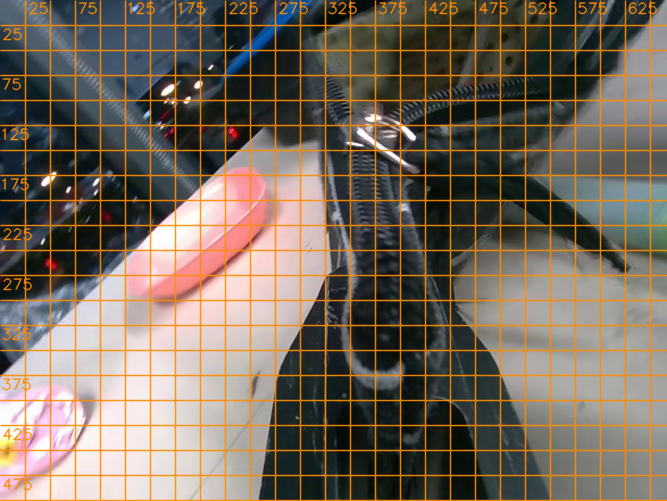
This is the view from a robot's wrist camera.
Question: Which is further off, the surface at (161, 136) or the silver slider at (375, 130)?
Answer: surface at (161, 136)

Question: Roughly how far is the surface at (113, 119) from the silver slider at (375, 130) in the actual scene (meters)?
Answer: 0.756

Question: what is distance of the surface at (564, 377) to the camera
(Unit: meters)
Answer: 0.133

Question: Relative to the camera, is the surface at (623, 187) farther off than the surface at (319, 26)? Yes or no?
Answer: Yes

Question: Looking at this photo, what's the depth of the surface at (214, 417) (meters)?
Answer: 0.220

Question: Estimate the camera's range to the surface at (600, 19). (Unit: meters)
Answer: 0.080

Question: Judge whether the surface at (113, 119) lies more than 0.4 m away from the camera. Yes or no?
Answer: Yes

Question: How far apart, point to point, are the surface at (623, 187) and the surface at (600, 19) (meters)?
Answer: 0.112

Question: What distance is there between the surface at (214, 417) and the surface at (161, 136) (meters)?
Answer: 0.649

